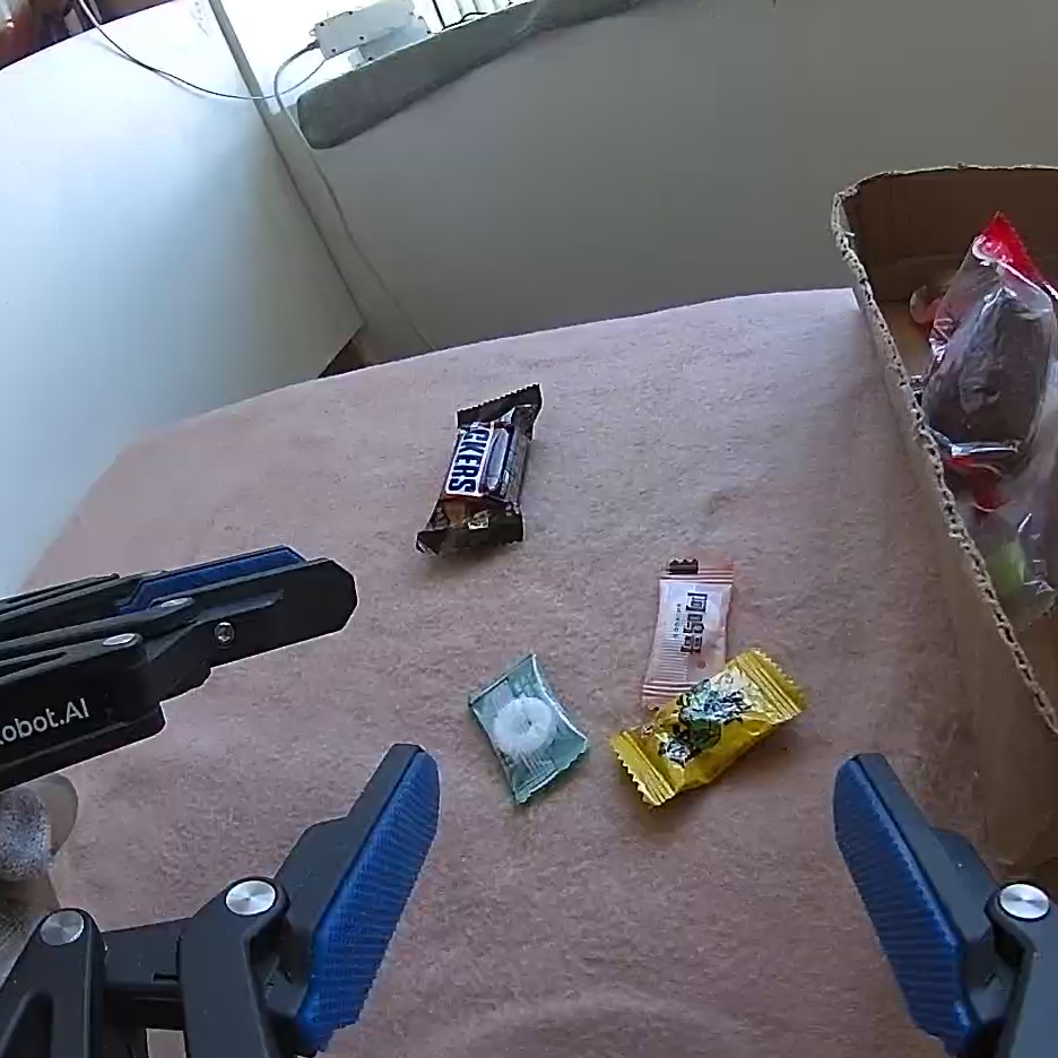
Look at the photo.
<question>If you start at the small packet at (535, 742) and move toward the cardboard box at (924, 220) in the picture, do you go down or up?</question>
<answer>up</answer>
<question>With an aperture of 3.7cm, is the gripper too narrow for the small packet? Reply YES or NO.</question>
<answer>NO</answer>
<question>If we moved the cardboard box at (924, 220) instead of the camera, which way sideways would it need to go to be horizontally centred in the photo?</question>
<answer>left</answer>
